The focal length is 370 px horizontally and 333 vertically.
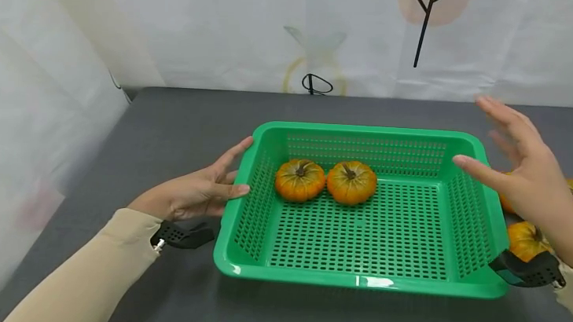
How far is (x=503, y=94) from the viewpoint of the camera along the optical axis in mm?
672

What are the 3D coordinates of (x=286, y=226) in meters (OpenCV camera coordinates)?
(0.001, 0.111, 0.579)

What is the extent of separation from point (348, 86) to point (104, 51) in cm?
47.3

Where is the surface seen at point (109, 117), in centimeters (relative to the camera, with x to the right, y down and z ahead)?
(-35.2, -9.8, 78.4)

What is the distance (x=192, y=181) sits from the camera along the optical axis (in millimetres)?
481

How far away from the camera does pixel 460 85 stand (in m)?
0.681

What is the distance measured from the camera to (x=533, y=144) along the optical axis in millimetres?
311

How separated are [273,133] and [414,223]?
0.269 m

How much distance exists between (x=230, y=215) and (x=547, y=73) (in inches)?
24.24

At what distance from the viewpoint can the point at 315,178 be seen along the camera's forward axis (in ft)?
1.888

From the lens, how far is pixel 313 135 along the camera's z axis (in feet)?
1.981

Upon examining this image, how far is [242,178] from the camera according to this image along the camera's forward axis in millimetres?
524

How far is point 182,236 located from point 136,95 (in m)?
0.506

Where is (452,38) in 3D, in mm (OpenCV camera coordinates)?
(292, -241, 609)

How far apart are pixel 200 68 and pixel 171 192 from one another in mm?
371

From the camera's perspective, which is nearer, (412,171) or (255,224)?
(255,224)

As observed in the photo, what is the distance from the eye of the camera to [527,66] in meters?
0.615

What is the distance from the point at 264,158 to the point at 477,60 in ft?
1.439

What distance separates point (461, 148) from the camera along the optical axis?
0.531 m
